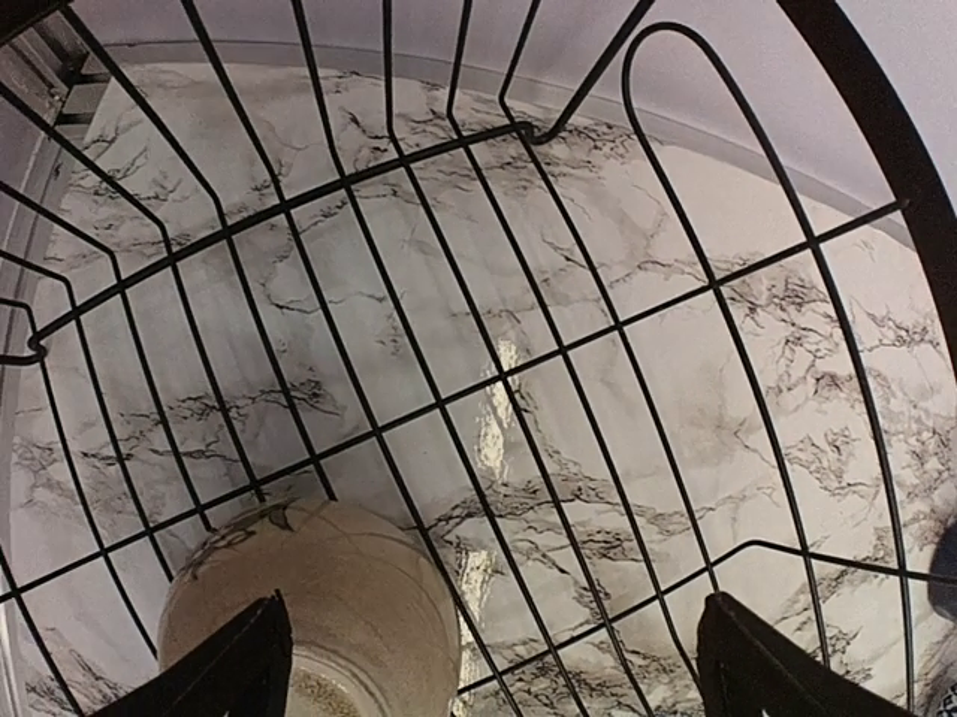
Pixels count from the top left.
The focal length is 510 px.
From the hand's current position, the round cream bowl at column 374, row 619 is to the left.
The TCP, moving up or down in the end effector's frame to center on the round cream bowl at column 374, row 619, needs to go 3.6 cm down.
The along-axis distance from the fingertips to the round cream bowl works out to 2.8 cm.
